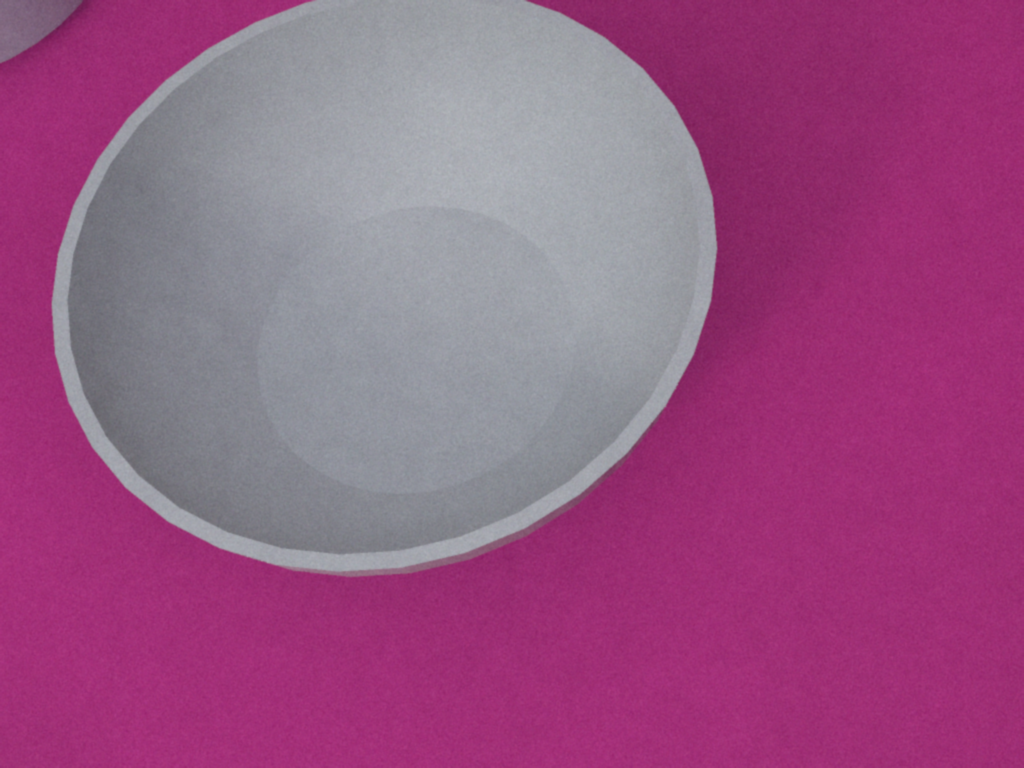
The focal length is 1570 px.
What is the depth value of the spot at pixel (922, 250)?
Answer:
32.1 cm
Am I right that the spot at pixel (100, 419) is closer to the camera than the bowl at (384, 282), or not? Yes or no?
Answer:
yes
How far is the spot at pixel (508, 471) from where the picture was taken?
Answer:
30.4 cm
Distance of the spot at pixel (935, 550) from the lens?
Answer:
29.3 cm
